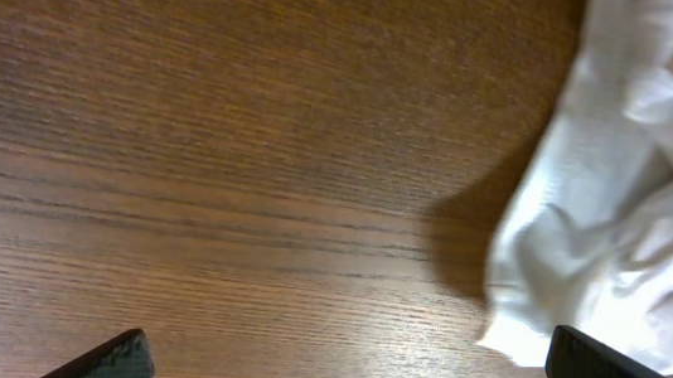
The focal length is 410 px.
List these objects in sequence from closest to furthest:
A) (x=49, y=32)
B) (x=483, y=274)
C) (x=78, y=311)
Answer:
(x=49, y=32) → (x=78, y=311) → (x=483, y=274)

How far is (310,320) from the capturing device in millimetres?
169

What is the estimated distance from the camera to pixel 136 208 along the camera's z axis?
14.1 centimetres

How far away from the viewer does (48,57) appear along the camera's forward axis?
0.124 m

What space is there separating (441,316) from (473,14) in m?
0.127

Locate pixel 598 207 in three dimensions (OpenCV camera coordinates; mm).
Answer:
(119, 8, 180)

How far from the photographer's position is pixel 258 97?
139 mm

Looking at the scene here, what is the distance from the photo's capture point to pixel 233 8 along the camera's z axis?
130 millimetres

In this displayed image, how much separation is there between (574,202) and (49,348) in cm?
21.8

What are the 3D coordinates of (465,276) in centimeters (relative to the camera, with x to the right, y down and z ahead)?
(5.8, 3.9, 18.0)

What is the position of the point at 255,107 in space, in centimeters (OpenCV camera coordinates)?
(-2.7, -2.7, 14.0)

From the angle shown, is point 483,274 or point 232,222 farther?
point 483,274

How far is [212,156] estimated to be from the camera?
142 mm

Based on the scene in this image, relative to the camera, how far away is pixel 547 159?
170 mm

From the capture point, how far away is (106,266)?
14.5 cm

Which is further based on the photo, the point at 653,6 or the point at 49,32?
the point at 653,6

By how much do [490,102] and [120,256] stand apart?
148 millimetres

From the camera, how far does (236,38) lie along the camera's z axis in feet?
0.435

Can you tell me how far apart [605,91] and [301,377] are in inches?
6.96

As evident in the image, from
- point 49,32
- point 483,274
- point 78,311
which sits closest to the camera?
point 49,32

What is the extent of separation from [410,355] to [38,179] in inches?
6.35

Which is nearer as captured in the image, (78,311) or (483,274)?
(78,311)

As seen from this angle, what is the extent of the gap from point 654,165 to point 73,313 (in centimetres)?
24.8
